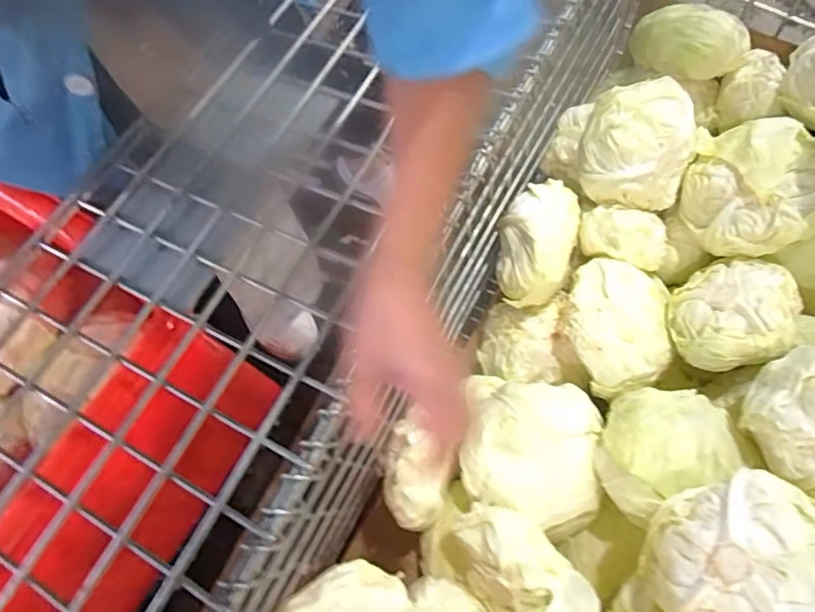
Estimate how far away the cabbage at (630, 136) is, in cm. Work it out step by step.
Edges: (652, 79), (652, 212)
Physical size ≈ 17.1 cm
Size in the image = 212 - 79 = 133 px
Focal length ≈ 520 px
Depth = focal length × physical size / size in the image = 520 × 17.1 / 133 = 66.9 cm
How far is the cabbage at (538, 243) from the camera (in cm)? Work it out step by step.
Edges: (548, 179), (533, 306)
Physical size ≈ 17.0 cm
Size in the image = √((548 - 533)² + (306 - 179)²) = 128 px
Depth = focal length × physical size / size in the image = 520 × 17.0 / 128 = 69.1 cm
